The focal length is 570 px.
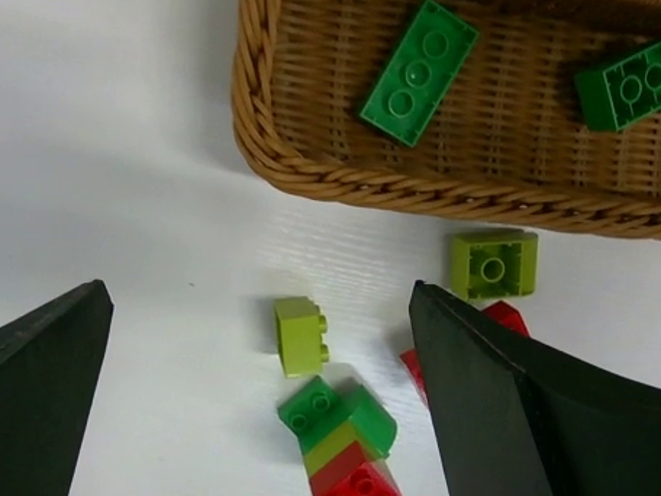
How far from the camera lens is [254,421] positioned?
1.054 feet

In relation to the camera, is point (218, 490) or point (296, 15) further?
point (218, 490)

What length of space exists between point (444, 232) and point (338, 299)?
0.226 feet

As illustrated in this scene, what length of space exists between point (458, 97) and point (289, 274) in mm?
128

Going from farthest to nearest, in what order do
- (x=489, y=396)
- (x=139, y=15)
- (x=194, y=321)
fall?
(x=194, y=321) > (x=139, y=15) > (x=489, y=396)

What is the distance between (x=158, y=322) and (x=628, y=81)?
272 millimetres

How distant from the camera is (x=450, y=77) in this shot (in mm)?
275

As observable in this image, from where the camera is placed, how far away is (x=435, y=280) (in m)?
0.324

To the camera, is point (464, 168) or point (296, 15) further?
point (464, 168)

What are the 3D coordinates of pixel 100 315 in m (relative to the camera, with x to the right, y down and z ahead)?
(-0.059, 0.017, 0.142)

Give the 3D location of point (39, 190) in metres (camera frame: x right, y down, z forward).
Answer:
(-0.145, -0.028, 0.271)

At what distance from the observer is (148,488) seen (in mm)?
318

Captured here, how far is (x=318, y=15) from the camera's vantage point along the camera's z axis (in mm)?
271

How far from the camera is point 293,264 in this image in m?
0.306

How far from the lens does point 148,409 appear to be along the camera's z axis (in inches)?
12.10

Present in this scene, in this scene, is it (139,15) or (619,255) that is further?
(619,255)

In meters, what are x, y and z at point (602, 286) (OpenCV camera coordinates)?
(0.158, 0.022, 0.346)

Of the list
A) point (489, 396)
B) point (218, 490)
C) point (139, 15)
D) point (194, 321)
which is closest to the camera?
point (489, 396)

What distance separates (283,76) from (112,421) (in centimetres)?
20.5

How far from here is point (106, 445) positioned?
30.7 centimetres

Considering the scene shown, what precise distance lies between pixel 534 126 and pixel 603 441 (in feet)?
0.887

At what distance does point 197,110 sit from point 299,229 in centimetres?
8.1

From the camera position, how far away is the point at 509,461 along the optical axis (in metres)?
0.093
